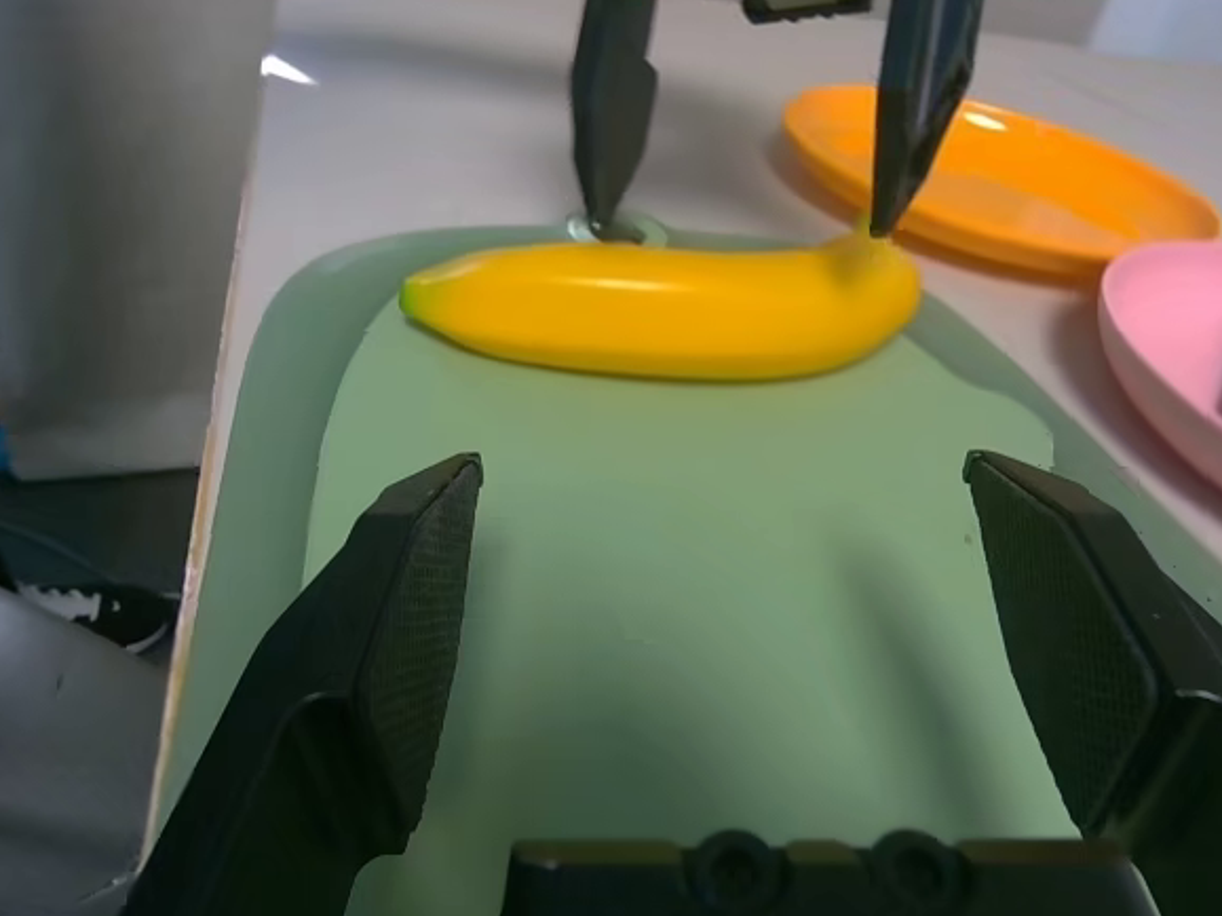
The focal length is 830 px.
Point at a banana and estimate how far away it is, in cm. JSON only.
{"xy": [589, 307], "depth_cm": 20.8}
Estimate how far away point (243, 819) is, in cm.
6.6
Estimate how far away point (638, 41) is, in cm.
24.1
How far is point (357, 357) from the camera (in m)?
0.204
